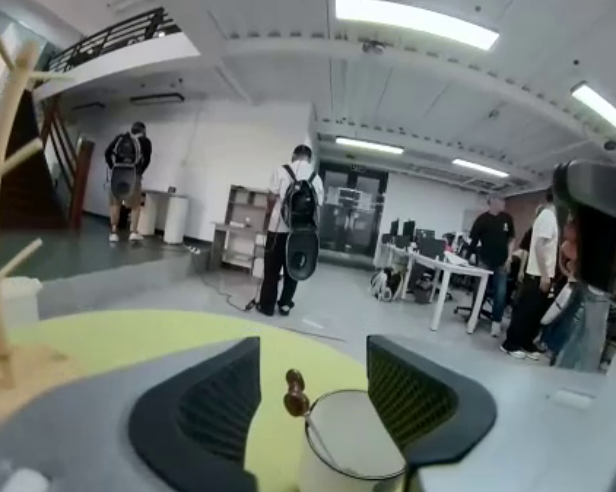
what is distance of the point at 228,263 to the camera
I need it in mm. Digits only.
3448
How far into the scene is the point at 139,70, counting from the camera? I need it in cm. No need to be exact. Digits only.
225
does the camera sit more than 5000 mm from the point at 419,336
No.
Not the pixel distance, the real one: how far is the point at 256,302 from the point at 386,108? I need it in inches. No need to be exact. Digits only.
139
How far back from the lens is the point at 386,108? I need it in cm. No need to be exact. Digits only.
314
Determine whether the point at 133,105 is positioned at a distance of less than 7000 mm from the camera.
Yes.
